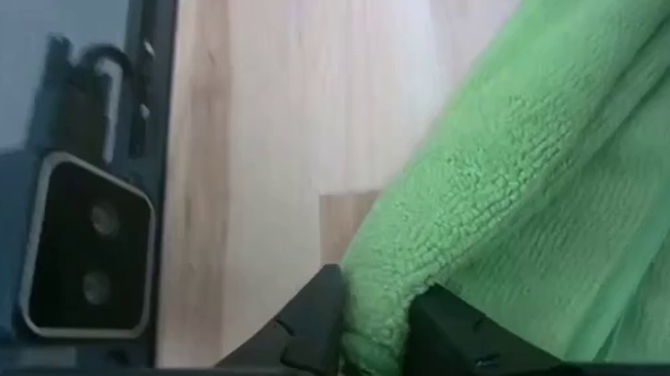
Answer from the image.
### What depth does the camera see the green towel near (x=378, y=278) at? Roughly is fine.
Approximately 4 inches.

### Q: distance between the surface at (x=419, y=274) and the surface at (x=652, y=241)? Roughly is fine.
Approximately 3 inches.

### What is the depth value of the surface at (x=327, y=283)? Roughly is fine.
Approximately 4 inches.

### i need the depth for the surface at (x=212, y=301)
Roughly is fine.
Approximately 5 inches.

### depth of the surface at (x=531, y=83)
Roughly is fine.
Approximately 4 inches.

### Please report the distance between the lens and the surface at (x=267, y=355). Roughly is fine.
Approximately 2 inches.

